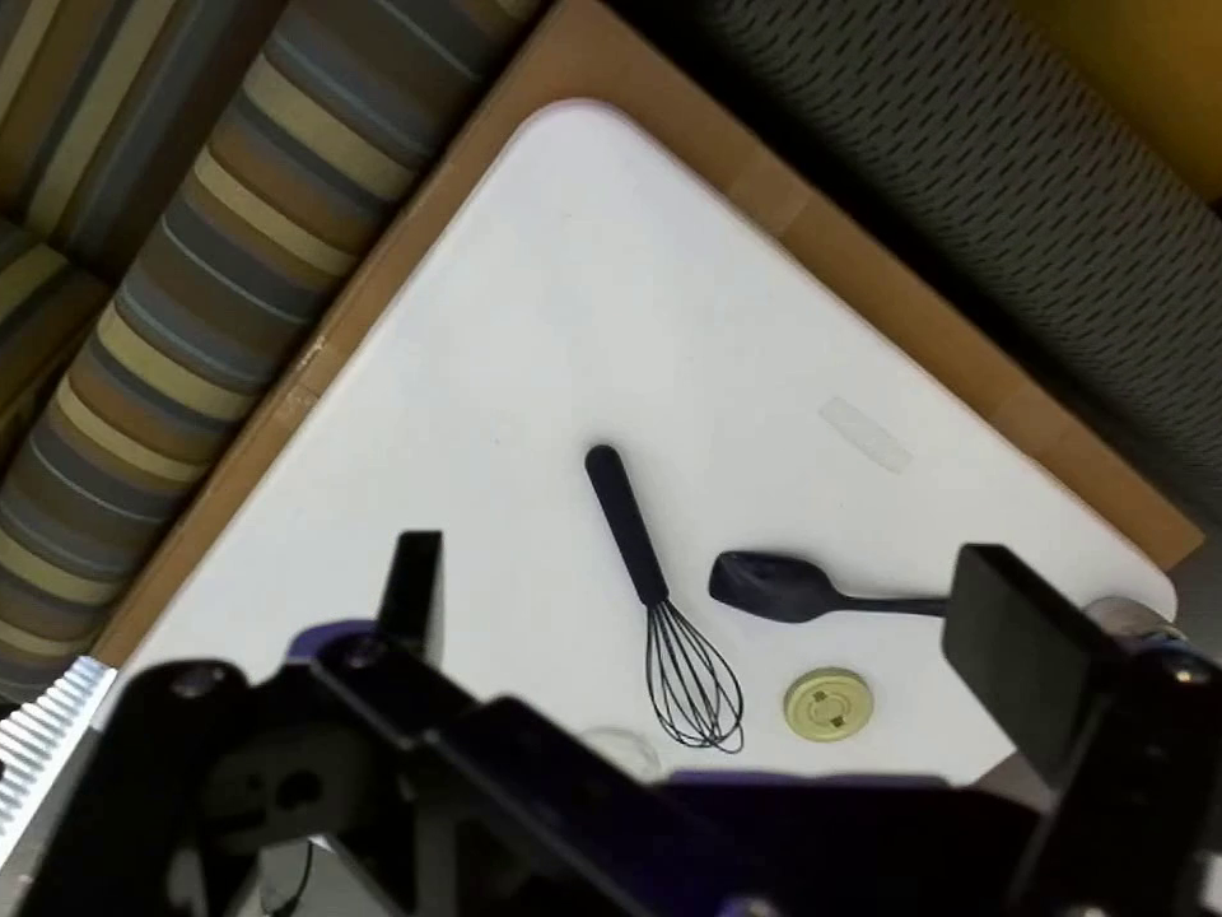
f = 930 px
Operator: To hold on to the round gold disc for as long as possible while panning, which way should the camera go, right or left?
Robot: Right.
Operator: If we cropped this photo down to only its left half, would the round gold disc still be in it?
Robot: No.
